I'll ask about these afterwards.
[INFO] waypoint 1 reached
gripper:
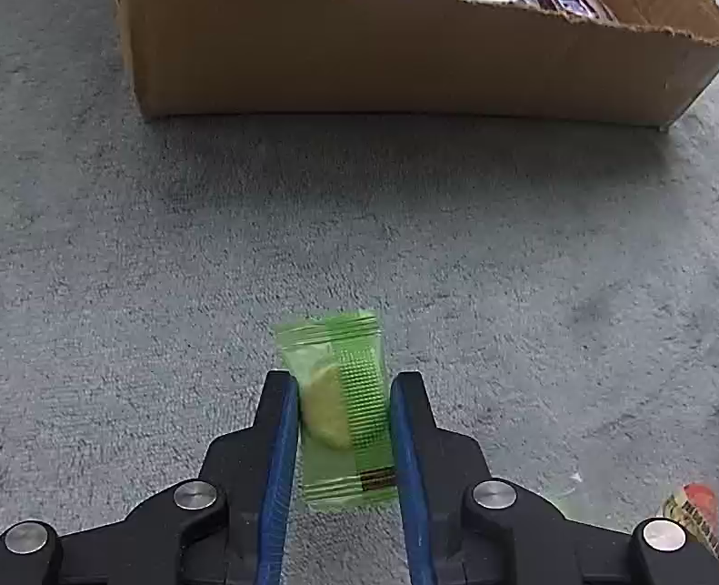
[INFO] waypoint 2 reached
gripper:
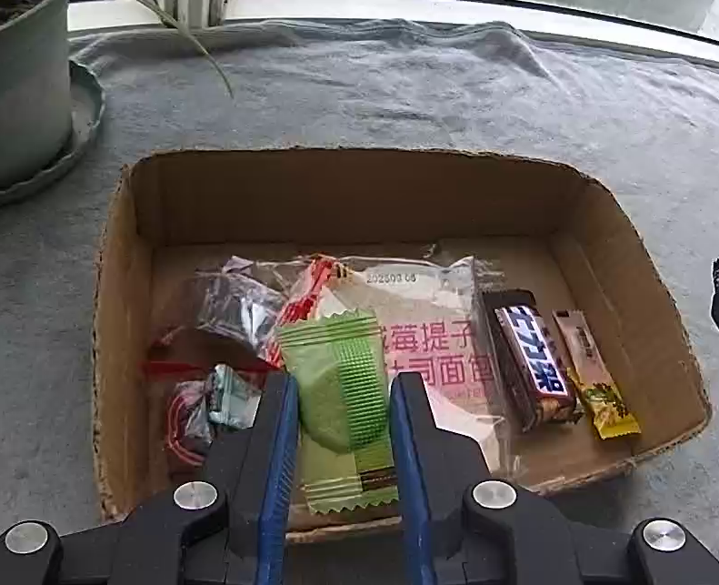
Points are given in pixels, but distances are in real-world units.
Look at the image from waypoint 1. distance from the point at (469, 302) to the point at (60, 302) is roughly 5.0 inches
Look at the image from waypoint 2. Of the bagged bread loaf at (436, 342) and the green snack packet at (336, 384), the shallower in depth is the green snack packet.
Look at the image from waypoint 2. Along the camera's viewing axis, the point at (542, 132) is 16.8 inches out.
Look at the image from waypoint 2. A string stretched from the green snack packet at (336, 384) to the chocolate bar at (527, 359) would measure 6.2 inches.
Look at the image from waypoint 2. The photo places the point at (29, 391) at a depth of 9.0 inches.
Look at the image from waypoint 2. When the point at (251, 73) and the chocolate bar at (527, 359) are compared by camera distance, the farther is the point at (251, 73).
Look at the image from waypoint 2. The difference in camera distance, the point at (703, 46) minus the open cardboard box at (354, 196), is 13.8 inches.
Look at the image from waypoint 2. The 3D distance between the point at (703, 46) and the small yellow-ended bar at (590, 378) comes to 25.5 inches.
